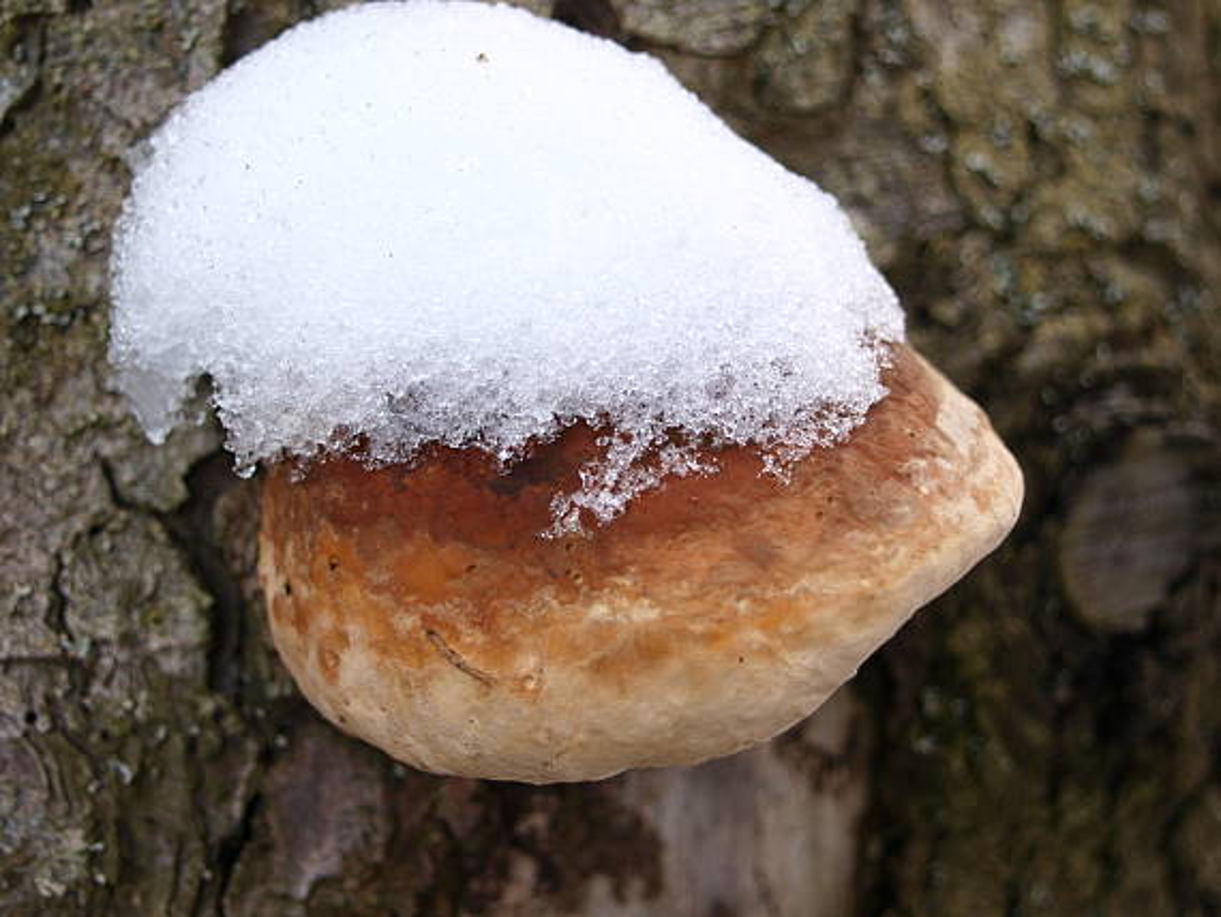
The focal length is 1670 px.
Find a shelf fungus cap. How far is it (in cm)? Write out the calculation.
Position in the image: (626, 592)
Edge pixels: (279, 643), (1012, 521)
Span in pixels = sqrt((1012 - 279)^2 + (643 - 521)^2) = 743 px
Physical span: about 11.5 cm
Depth = focal length * physical span / span in pixels = 1670 * 11.5 / 743 = 25.8 cm
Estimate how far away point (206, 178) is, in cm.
28.2
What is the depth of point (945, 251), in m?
0.378
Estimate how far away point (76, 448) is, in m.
0.323
